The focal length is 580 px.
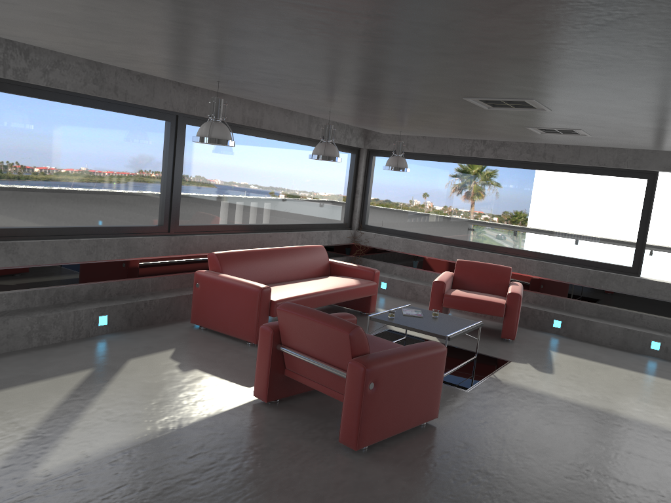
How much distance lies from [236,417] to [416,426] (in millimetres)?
1401

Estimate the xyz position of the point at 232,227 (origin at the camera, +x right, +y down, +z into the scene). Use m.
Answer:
(-1.43, -0.33, 8.11)

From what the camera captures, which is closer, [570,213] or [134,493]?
[134,493]

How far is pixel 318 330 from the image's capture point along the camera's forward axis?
169 inches

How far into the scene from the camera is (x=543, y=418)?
202 inches

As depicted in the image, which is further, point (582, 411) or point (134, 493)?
point (582, 411)

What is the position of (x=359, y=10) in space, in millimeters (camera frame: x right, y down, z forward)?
(105, -1056, 2548)

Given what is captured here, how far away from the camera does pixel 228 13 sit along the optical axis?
2.83m

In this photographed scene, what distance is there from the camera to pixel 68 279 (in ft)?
19.8

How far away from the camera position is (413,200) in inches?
401

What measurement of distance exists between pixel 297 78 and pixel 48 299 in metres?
3.46

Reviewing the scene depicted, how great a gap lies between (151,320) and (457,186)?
5.50 metres

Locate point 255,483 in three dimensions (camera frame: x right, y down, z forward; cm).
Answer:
(-49, 142, 357)

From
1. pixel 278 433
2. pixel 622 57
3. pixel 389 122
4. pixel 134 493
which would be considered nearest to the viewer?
pixel 622 57

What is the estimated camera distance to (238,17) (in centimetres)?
289

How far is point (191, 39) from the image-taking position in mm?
3548

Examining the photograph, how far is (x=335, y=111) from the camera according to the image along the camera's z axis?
262 inches

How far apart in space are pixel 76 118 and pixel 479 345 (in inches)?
210

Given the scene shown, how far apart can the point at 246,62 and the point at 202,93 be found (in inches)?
127

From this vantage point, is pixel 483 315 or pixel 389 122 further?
pixel 483 315

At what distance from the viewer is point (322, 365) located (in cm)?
433

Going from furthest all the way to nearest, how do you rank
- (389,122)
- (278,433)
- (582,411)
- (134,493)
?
(389,122) > (582,411) > (278,433) > (134,493)

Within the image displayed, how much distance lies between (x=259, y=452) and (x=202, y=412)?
757 mm
